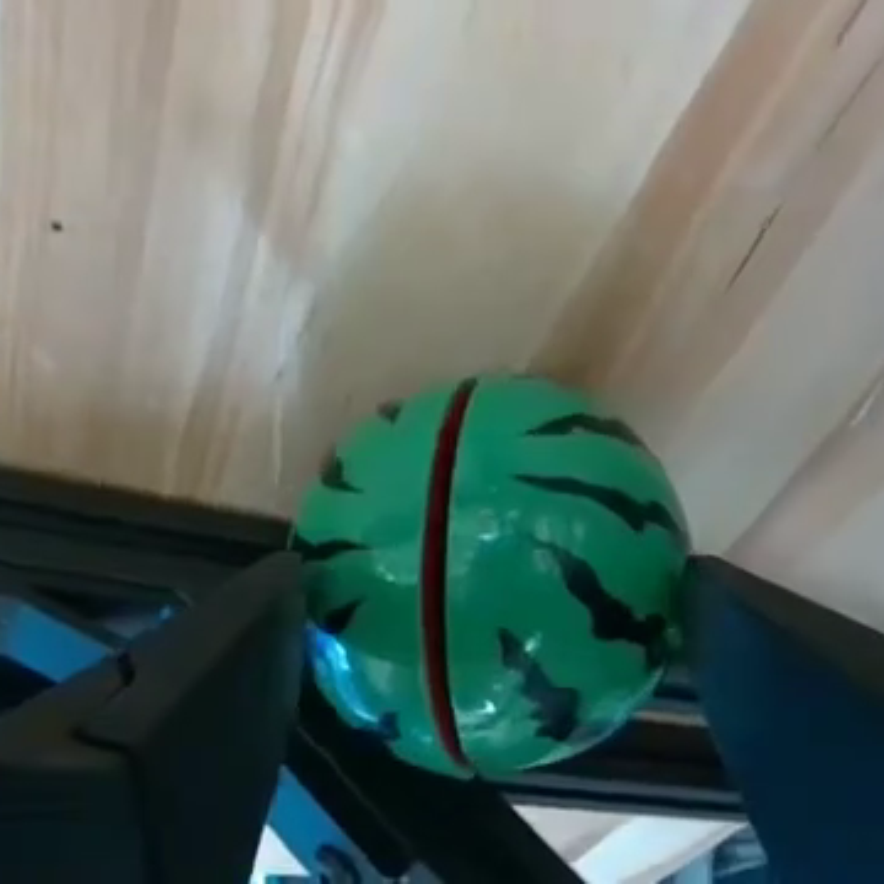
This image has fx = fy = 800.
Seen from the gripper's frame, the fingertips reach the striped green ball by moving 1 millimetre left, 10 millimetres up and 2 millimetres back.
